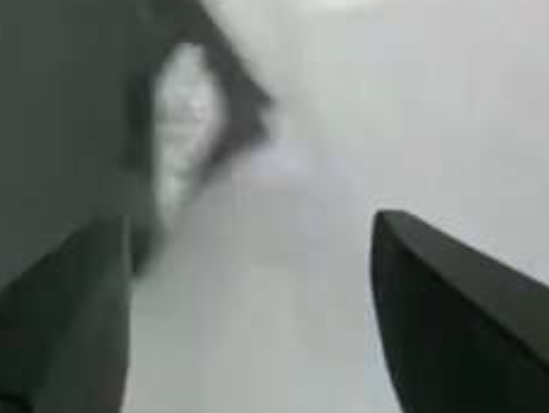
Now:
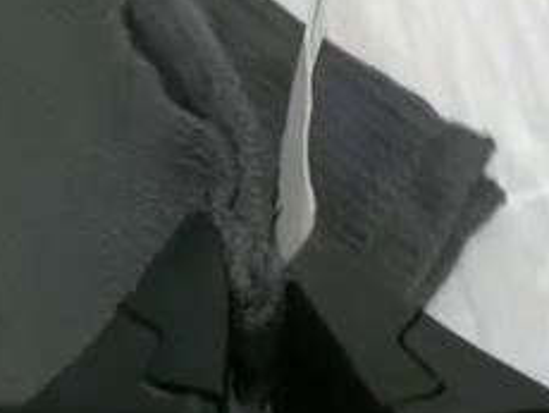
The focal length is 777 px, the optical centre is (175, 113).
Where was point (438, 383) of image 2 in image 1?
on the gripper
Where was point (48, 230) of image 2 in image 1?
out of view
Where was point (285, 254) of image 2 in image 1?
on the gripper
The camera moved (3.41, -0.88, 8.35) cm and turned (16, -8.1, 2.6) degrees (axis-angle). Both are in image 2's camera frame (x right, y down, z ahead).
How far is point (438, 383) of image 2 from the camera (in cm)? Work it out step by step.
Match in image 1: it moves with the camera, so can't triangulate
Estimated depth ≈ 6.2 cm
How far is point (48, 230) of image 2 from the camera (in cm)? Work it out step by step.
Match in image 1: out of view, so can't triangulate
Estimated depth ≈ 18.6 cm
